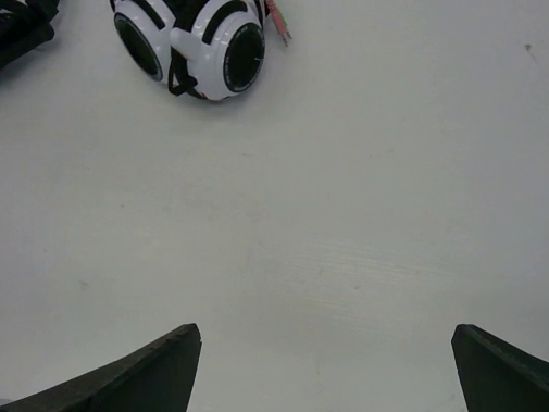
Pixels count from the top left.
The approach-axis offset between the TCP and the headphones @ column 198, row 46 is 0.318 metres.
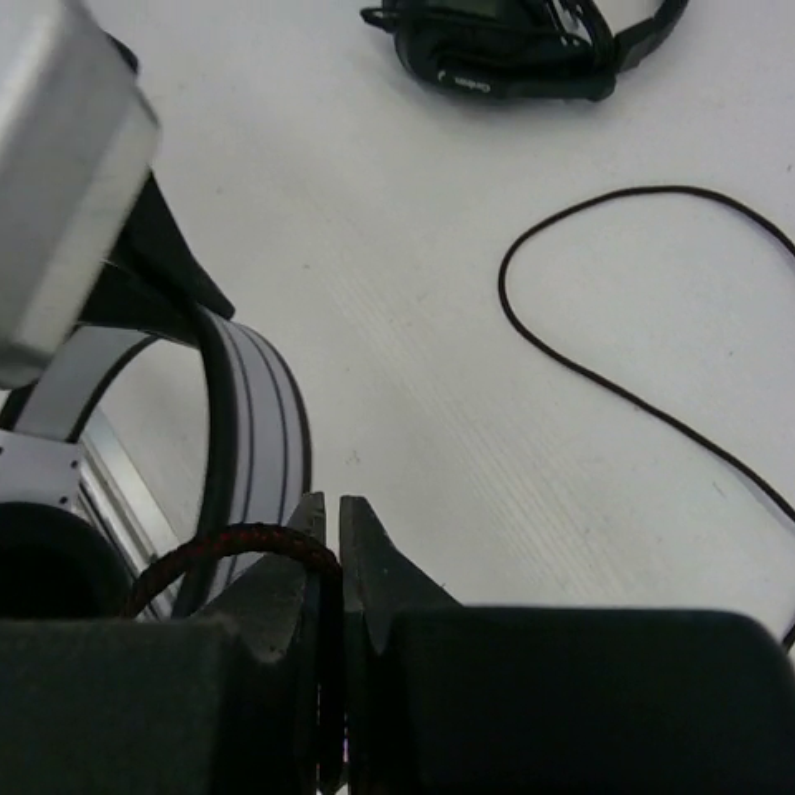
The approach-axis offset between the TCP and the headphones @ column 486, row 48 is 0.335 metres.
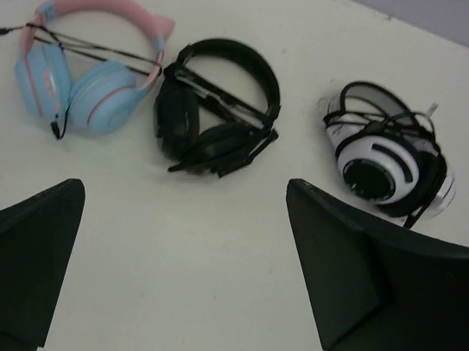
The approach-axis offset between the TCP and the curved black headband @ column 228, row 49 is 0.327 metres.
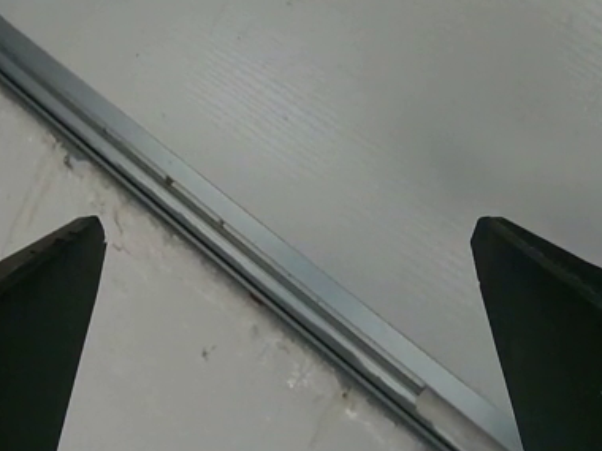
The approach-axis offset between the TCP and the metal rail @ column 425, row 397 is 0.026 metres.
